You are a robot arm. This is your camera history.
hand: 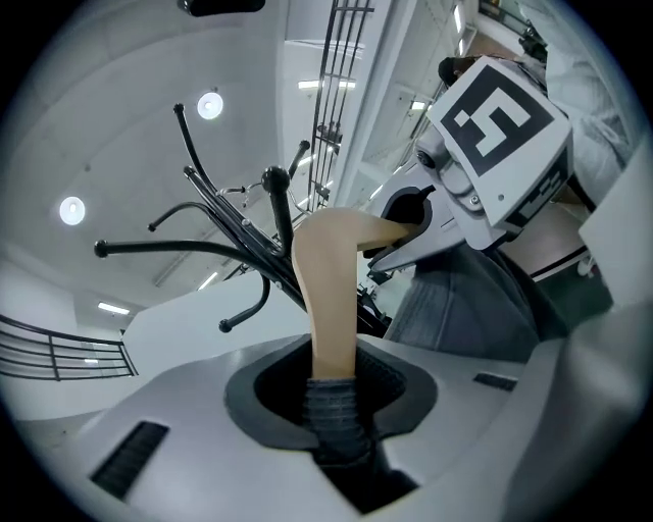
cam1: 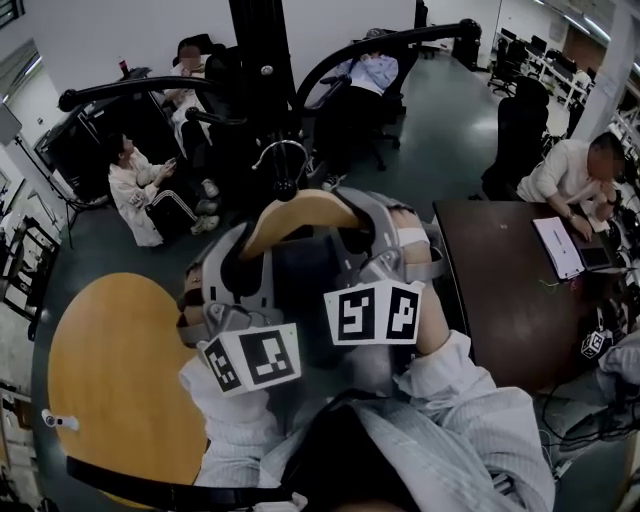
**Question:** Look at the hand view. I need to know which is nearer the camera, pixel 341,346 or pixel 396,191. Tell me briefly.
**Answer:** Pixel 341,346 is the nearer one.

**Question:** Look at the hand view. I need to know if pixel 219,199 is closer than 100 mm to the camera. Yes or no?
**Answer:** No.

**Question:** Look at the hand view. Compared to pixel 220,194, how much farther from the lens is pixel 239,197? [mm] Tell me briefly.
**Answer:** My estimate is 4389 mm.

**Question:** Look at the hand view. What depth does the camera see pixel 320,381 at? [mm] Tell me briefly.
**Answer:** Pixel 320,381 sits about 62 mm away.

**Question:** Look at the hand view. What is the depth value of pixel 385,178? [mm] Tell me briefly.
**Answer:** I'd estimate 2933 mm.

